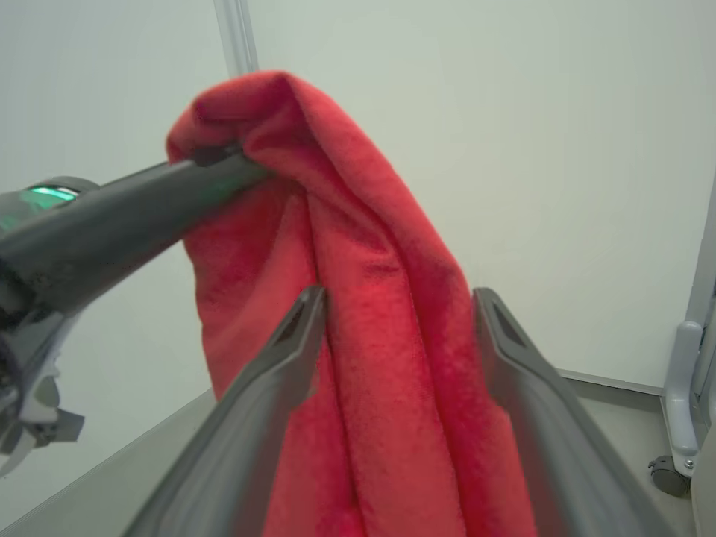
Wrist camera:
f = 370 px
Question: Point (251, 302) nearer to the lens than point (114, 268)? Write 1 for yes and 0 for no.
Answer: 0

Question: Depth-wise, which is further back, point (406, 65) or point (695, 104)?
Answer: point (406, 65)

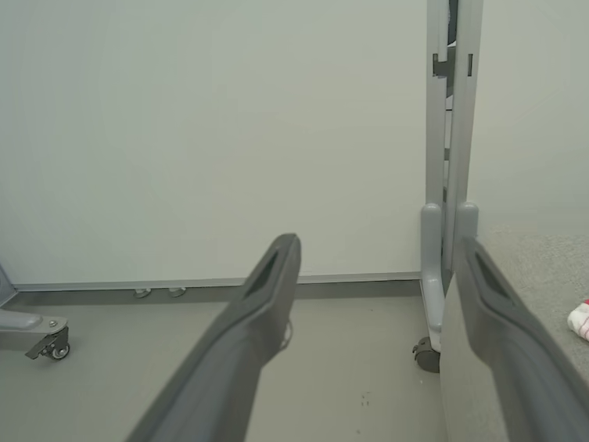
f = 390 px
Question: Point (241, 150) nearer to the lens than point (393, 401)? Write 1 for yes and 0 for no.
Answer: 0

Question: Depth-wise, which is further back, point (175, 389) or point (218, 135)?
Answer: point (218, 135)

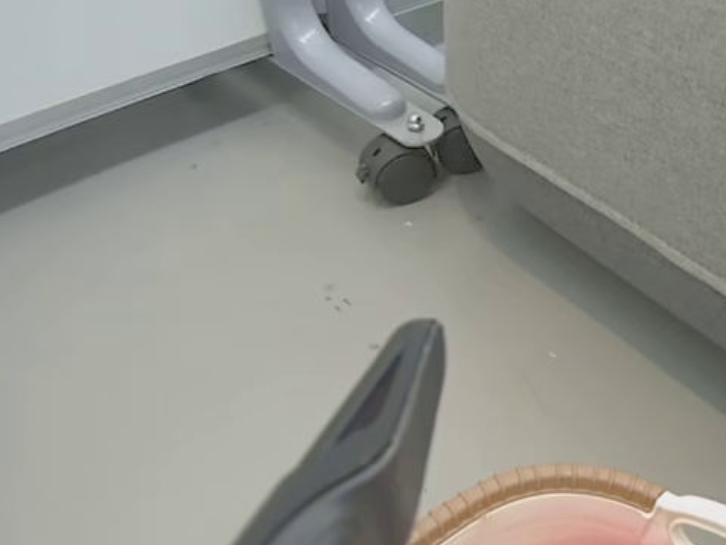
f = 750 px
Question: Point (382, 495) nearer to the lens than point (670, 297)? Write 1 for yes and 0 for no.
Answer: 1

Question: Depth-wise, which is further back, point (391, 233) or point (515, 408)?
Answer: point (391, 233)

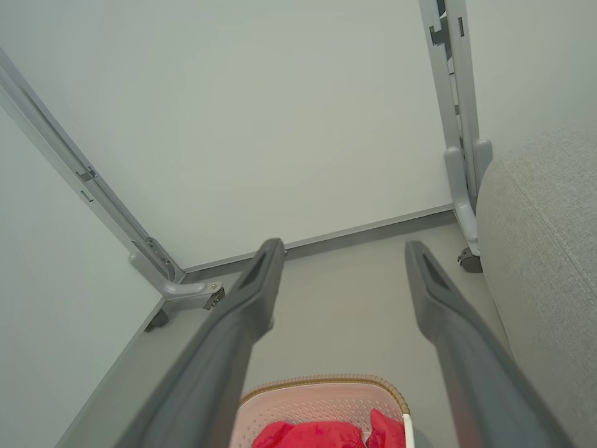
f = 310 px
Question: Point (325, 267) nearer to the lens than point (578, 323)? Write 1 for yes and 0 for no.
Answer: 0

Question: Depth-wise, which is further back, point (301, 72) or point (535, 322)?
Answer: point (301, 72)

